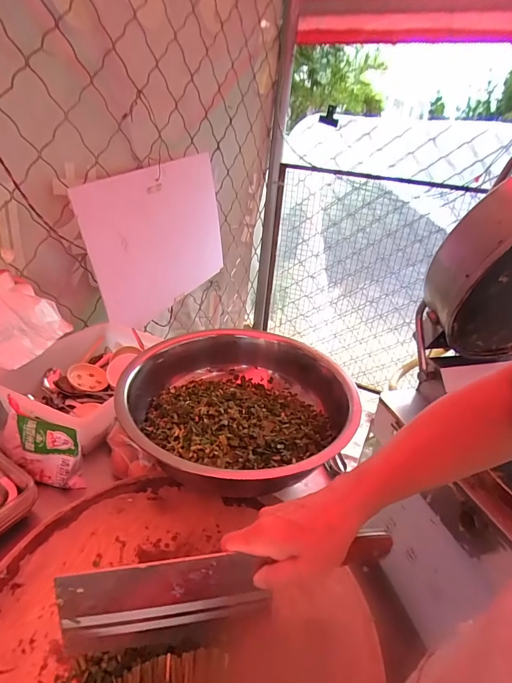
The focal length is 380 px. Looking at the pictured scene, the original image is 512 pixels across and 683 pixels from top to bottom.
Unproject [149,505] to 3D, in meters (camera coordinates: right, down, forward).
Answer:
(-0.163, 0.251, 0.583)

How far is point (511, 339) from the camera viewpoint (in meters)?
1.095

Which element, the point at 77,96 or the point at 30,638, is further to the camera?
the point at 77,96

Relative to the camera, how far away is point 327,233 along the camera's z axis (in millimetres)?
1709

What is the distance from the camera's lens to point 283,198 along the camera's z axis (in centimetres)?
169.1

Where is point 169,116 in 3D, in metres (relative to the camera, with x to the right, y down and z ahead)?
(-0.262, -0.680, 1.147)

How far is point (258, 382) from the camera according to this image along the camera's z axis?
0.849 meters

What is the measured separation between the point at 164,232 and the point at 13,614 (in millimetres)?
1035

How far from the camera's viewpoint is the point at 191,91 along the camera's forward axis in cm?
119.0

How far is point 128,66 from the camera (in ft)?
3.248

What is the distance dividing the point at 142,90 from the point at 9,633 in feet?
3.897

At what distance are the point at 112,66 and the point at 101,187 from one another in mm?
302

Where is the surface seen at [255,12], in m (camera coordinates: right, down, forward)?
(-0.001, -1.267, 1.463)

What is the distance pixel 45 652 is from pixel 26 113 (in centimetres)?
99.9

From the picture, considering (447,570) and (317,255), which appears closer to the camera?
(447,570)

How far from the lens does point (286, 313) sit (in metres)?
1.975

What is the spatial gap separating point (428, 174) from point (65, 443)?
140.7 centimetres

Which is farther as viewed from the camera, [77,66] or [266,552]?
[77,66]

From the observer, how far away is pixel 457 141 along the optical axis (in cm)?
125.6

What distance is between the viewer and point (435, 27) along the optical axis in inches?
41.92

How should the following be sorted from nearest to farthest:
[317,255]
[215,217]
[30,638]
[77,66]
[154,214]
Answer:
[30,638], [77,66], [154,214], [215,217], [317,255]

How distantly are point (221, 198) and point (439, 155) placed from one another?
78.3 centimetres

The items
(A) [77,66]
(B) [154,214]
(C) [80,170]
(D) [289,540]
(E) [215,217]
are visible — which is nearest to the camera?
(D) [289,540]
